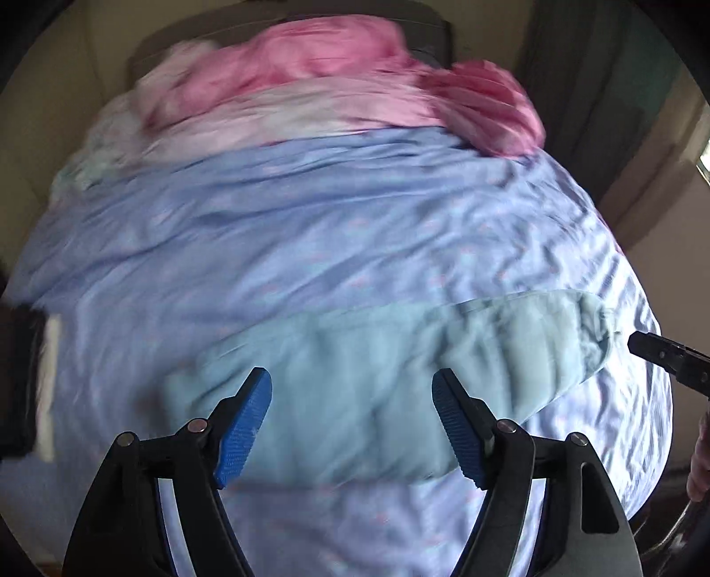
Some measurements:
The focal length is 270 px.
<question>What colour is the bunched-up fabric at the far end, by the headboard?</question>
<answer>It is mostly pink, with some white.</answer>
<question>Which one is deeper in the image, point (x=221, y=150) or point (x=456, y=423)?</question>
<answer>point (x=221, y=150)</answer>
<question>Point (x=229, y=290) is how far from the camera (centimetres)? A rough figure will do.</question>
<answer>29</answer>
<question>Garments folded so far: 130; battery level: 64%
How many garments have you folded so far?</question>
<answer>I have folded 130 garments so far.</answer>
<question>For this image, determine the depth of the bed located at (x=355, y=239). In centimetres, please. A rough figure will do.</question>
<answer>34</answer>
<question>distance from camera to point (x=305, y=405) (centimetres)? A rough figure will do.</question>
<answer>22</answer>
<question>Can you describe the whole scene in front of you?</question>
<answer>I'm looking at a bed with a rumpled sheet and a separate piece of cloth spread out near my gripper. More fabric is heaped by the headboard, and curtains hang on the right. Another black gripper or tool and part of a person's hand are visible at the right edge.</answer>
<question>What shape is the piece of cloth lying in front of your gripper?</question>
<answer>Long and roughly rectangular</answer>
